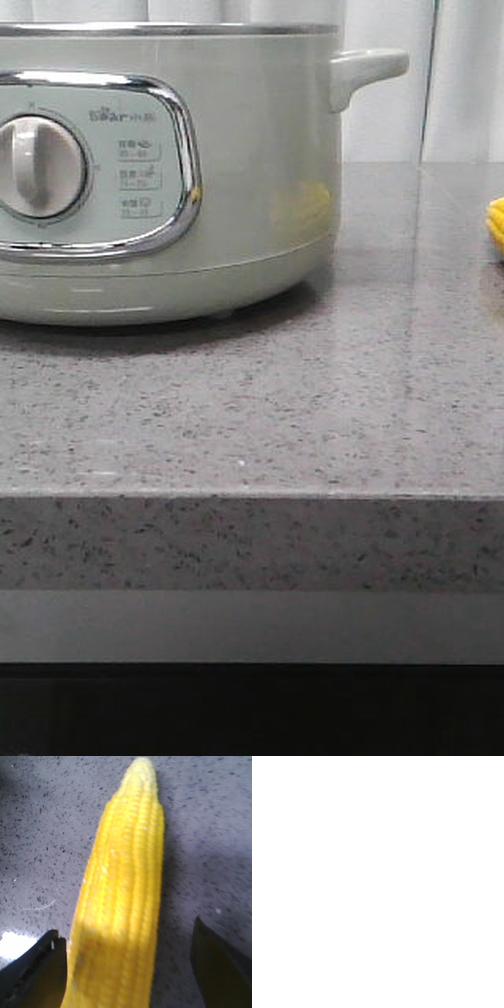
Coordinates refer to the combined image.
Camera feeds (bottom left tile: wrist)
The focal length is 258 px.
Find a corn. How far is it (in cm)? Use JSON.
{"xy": [121, 908], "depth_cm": 13.5}
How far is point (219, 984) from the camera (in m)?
0.087
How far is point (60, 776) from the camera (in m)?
0.203
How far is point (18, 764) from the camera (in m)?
0.208
